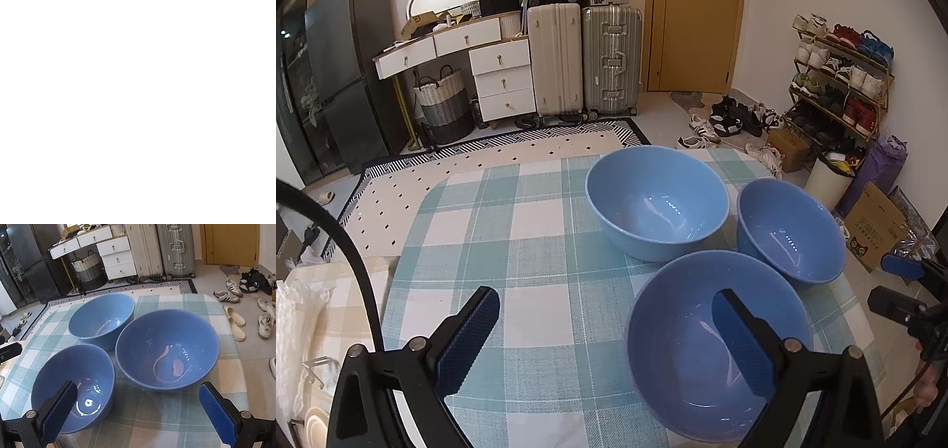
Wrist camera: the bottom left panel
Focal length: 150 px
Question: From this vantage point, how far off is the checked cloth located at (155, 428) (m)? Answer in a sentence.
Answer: The distance between the lens and the checked cloth located at (155, 428) is 0.267 metres.

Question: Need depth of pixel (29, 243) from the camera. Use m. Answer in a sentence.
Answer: In camera coordinates, pixel (29, 243) has a depth of 1.659 metres.

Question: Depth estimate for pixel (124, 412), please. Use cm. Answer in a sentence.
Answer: From the lens, pixel (124, 412) is about 30.2 centimetres away.

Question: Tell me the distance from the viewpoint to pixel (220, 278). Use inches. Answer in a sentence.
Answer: The distance from the camera to pixel (220, 278) is 71.8 inches.

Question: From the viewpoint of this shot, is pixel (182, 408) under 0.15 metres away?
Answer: Nope

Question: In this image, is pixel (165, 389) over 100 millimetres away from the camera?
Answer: Yep

